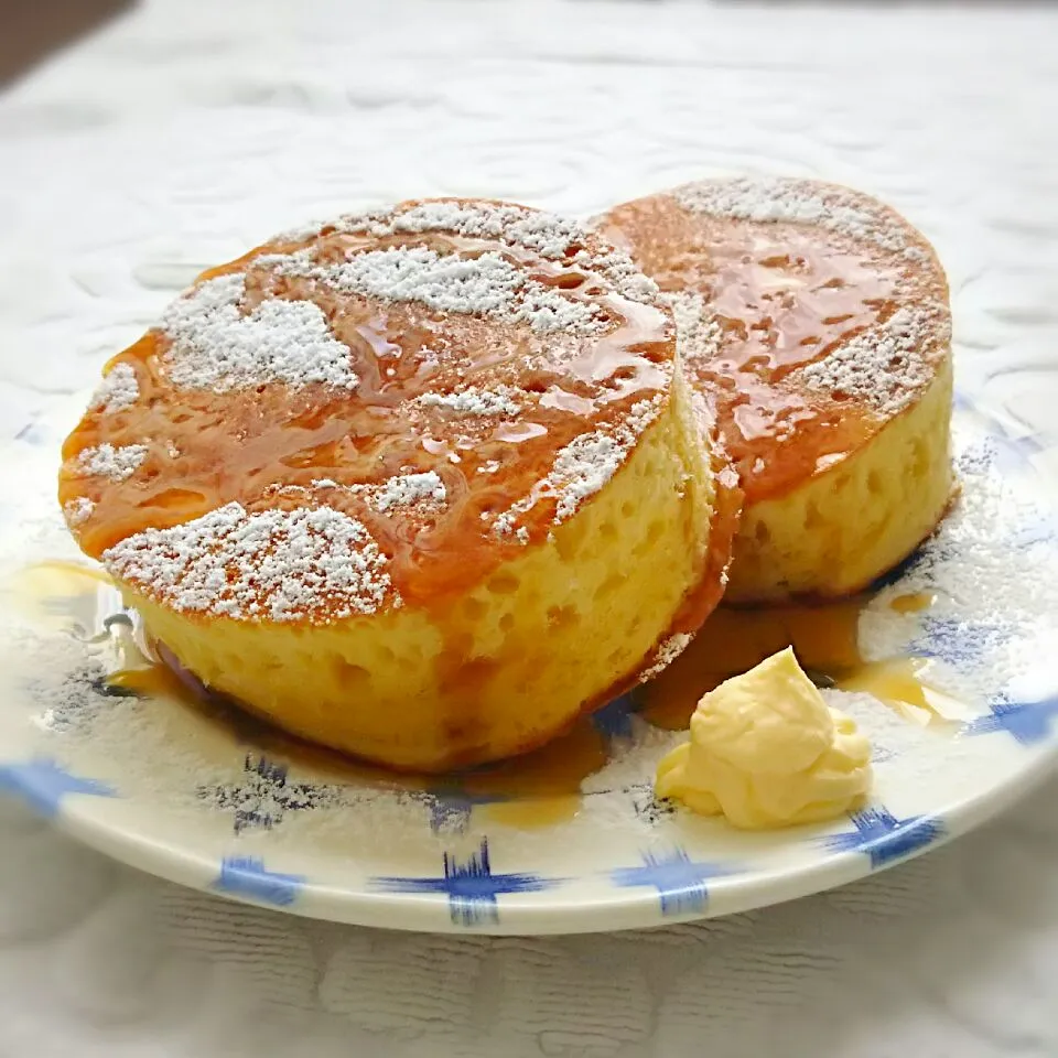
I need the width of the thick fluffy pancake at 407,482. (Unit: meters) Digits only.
0.106

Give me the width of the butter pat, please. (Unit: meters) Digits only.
0.031

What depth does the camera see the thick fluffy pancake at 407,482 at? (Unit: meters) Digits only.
0.330

